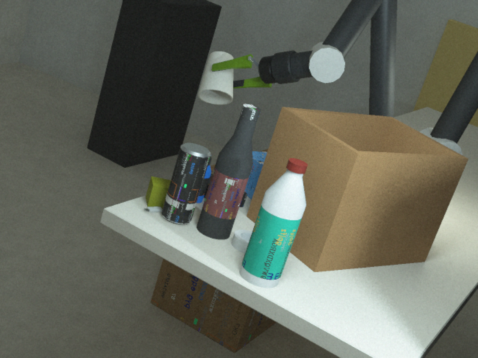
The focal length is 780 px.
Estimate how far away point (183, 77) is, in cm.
388.8
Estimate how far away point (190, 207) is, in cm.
132.6
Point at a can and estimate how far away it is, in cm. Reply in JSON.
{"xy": [186, 183], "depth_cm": 130.3}
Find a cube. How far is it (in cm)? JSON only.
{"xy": [157, 192], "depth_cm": 135.8}
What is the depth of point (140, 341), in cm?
246.4
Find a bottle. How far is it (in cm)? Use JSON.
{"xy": [275, 227], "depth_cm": 117.6}
